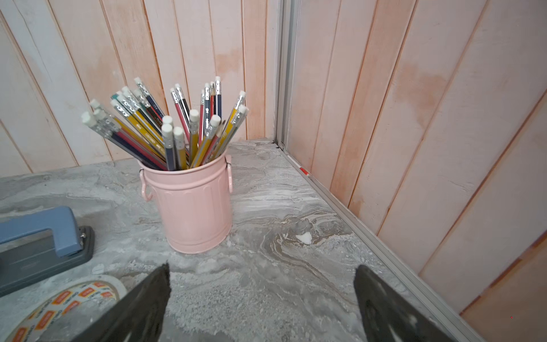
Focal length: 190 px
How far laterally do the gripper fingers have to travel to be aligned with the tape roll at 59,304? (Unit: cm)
left: 19.5cm
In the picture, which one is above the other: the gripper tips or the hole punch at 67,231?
the hole punch at 67,231
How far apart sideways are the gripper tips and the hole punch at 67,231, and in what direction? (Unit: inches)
left: 9.0in
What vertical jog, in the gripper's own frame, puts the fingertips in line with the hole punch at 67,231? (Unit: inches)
down: 2.8in
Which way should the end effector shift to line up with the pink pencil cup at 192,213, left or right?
left
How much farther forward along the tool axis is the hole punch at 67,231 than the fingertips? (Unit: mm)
roughly 104mm
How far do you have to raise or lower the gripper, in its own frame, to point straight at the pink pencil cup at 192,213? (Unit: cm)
down: 4.3cm
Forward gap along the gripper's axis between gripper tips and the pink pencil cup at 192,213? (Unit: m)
roughly 0.100m
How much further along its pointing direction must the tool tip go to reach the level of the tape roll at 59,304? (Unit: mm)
roughly 45mm
